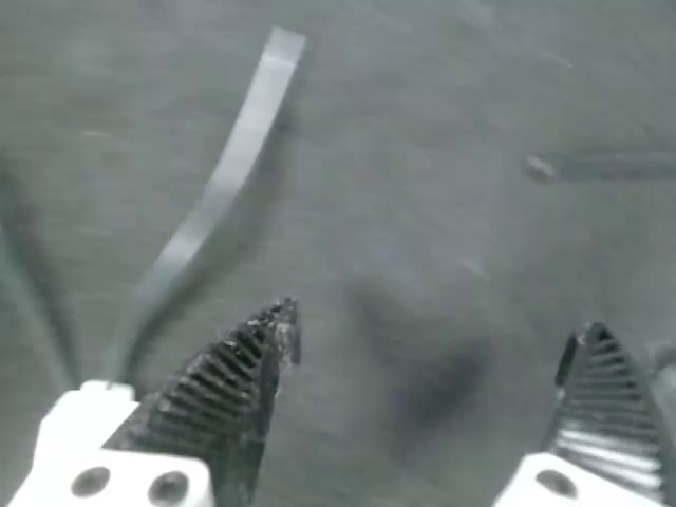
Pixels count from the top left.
### depth from camera for pixel (x=472, y=392)
[inches]
Approximately 6.9 inches.

### depth from camera for pixel (x=39, y=413)
[inches]
Approximately 6.6 inches.

### depth from camera for pixel (x=332, y=206)
[inches]
Approximately 6.1 inches.

### depth from camera for pixel (x=225, y=278)
[inches]
Approximately 6.3 inches.

### depth from camera for pixel (x=561, y=154)
[inches]
Approximately 6.0 inches.

### depth from camera for pixel (x=119, y=404)
[inches]
Approximately 6.6 inches.

### Give the 3D distance separating pixel (x=561, y=154) and pixel (x=286, y=34). [inches]
Approximately 3.7 inches.

